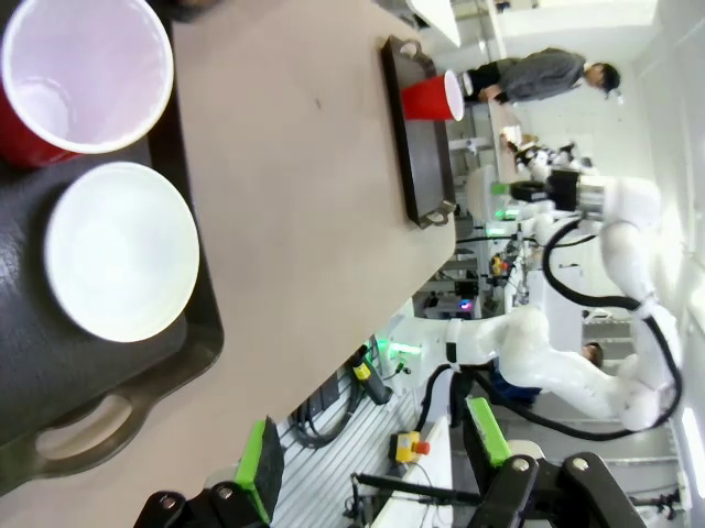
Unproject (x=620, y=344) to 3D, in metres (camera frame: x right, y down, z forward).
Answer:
(3.005, 0.837, 3.721)

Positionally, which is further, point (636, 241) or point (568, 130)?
point (568, 130)

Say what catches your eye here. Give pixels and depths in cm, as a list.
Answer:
- bowl (122, 251): 26.3 cm

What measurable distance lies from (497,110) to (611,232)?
1765 mm

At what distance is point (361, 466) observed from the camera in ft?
2.898

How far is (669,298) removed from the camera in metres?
3.473

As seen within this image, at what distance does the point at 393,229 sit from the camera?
70.3cm

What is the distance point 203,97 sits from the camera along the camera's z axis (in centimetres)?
33.7

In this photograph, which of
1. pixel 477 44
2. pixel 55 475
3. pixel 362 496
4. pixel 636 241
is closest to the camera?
pixel 55 475

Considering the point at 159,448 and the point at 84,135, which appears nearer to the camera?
the point at 84,135

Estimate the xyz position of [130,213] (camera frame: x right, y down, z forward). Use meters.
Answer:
(-0.157, -0.040, 0.252)

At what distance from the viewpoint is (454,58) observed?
3.381 meters

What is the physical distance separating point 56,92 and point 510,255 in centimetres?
277.4

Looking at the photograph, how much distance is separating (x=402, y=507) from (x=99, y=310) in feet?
3.013

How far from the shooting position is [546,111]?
4.193 metres

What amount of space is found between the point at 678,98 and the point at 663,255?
70.20 inches

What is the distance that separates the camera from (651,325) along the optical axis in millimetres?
593

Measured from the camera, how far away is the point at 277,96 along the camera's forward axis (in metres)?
0.431
